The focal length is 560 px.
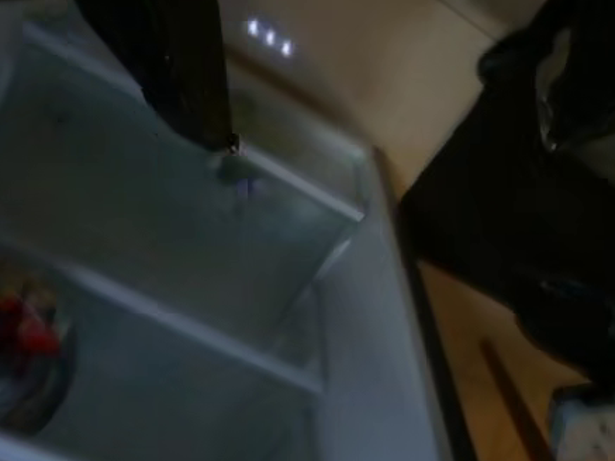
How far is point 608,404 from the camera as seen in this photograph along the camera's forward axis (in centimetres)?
33.6

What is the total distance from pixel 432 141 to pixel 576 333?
630mm

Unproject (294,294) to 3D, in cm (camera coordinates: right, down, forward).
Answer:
(-1.8, 9.1, 79.2)

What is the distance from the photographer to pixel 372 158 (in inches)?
34.25

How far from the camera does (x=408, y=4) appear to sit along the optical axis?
868 millimetres

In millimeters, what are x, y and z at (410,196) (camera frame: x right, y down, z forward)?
(188, -63, 1010)

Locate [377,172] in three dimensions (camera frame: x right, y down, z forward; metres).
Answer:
(0.106, -0.088, 0.833)

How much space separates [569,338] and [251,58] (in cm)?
68.8

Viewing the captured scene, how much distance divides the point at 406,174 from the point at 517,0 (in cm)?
34.3

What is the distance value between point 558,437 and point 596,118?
0.323 metres

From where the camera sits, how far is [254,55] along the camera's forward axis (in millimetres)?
901

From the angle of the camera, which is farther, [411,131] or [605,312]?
[411,131]

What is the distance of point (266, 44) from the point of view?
89.4cm

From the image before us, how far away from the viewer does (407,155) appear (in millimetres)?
980

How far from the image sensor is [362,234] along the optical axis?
0.738m

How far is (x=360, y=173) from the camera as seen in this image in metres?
0.843

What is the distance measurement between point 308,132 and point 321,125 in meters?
0.025

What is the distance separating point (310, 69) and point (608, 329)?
0.672 metres

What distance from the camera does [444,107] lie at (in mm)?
944

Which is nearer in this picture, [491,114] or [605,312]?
[605,312]
